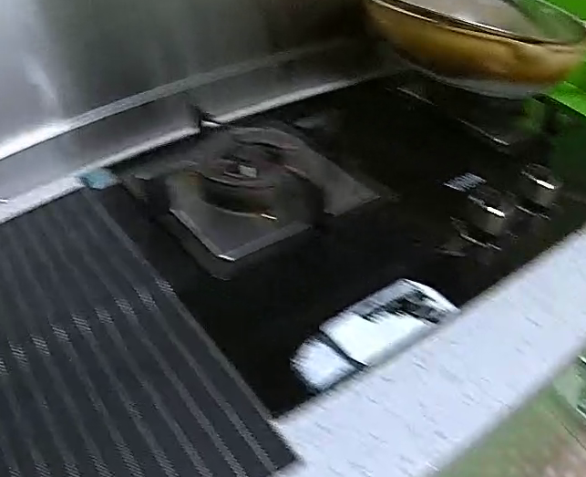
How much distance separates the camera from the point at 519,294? The range from the camera to the point at 519,294 is 49.6 centimetres.
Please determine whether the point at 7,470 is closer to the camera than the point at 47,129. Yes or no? yes
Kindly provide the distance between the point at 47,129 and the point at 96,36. The 3D distance between the point at 47,129 and the point at 96,36 comes to 12.8 centimetres.
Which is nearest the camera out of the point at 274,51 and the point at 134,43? Comparing the point at 274,51 and the point at 134,43, the smaller distance from the camera belongs to the point at 134,43.
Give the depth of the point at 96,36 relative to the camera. From the viewpoint of this photo, the point at 96,36 is 61.2 centimetres away.
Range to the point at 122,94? Measured from the camera, the point at 122,94 is 67.1 centimetres away.
